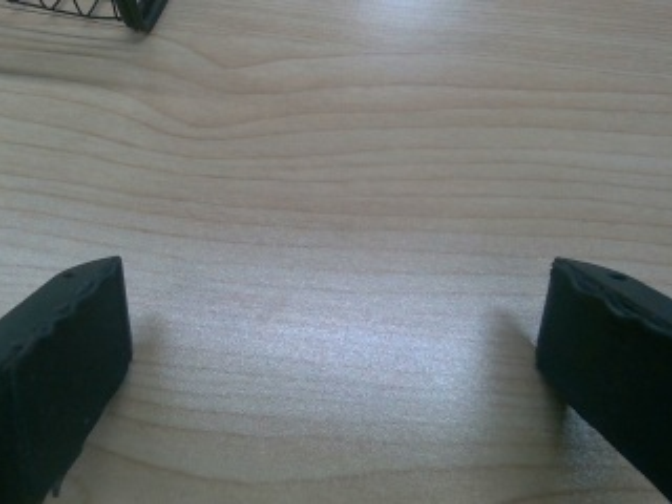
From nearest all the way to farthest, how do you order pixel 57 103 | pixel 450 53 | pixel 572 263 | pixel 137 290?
pixel 572 263 < pixel 137 290 < pixel 57 103 < pixel 450 53

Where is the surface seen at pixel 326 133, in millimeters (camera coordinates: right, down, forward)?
(-3, -34, 130)

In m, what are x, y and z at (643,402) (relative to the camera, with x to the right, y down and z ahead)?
(0.044, 0.022, 0.069)

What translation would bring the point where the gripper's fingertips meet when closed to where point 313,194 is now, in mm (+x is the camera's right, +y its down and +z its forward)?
(-4, -22, 9)

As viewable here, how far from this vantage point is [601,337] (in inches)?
2.97

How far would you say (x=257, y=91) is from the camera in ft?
0.445

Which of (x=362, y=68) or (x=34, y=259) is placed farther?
(x=362, y=68)

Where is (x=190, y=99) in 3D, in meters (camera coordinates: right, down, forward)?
(-0.044, -0.045, 0.132)

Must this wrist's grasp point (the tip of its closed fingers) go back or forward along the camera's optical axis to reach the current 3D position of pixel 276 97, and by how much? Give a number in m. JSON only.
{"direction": "forward", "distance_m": 0.022}

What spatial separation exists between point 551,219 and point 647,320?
59mm

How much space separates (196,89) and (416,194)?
0.072m

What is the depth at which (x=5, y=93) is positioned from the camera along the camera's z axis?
128mm

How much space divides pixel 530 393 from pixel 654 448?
3.6 cm

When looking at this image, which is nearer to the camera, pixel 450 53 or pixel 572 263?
pixel 572 263

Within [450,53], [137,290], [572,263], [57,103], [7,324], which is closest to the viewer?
[7,324]

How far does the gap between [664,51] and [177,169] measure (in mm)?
158

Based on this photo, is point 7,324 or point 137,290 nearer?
point 7,324

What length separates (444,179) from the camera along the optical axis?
0.416 feet

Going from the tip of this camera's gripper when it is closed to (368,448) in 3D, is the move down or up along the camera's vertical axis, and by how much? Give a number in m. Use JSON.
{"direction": "down", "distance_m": 0.034}

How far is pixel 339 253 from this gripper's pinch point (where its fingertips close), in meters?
0.007

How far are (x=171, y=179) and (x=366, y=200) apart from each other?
5.3cm

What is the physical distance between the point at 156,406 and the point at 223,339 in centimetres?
2.0

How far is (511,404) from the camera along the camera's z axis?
10.2 centimetres

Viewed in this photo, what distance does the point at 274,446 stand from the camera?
9.4 cm

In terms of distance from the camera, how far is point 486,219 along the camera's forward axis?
0.122 meters

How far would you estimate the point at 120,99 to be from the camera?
5.13 inches

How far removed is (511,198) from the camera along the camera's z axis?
0.413ft
